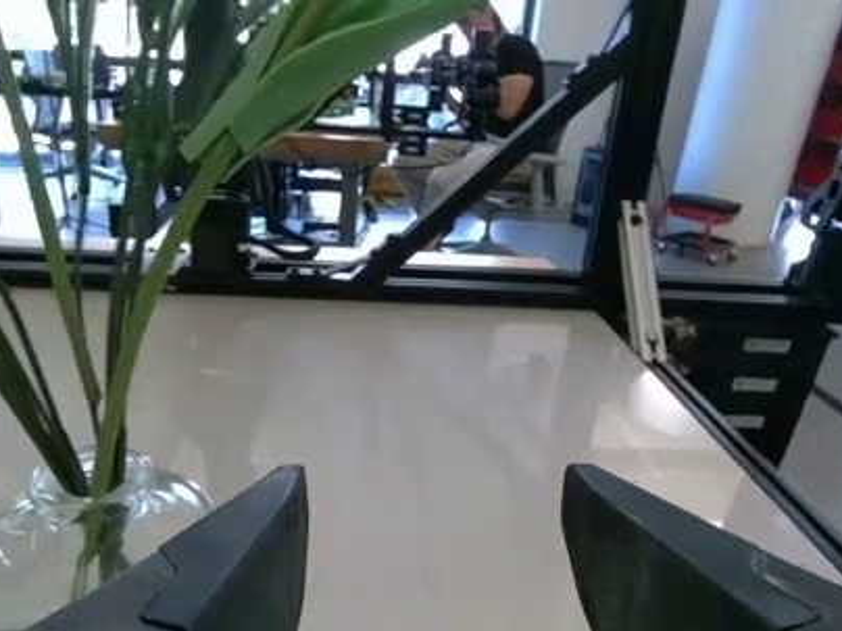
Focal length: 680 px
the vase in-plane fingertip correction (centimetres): 9.7 left; 5.0 down
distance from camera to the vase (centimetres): 18.7
